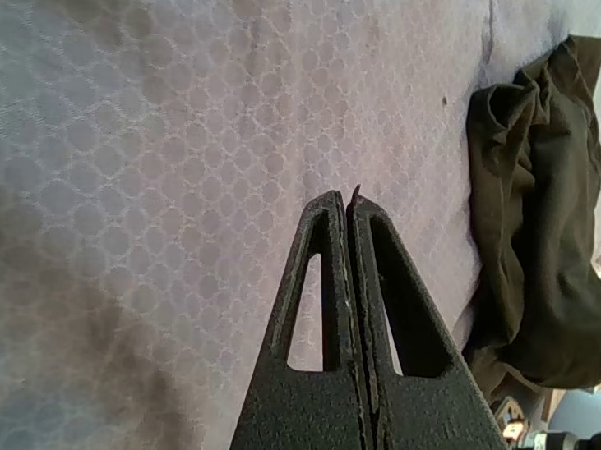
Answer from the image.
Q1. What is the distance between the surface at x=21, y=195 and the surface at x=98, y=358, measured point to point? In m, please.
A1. Somewhere around 0.046 metres.

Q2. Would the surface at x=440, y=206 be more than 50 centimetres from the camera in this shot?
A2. No.

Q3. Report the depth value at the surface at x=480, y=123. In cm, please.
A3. The depth is 31.5 centimetres.

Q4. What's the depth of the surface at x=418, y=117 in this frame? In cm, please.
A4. Looks like 25.4 centimetres.

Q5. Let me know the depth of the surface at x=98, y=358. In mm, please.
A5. Looks like 132 millimetres.

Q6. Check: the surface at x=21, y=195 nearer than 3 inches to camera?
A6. No.

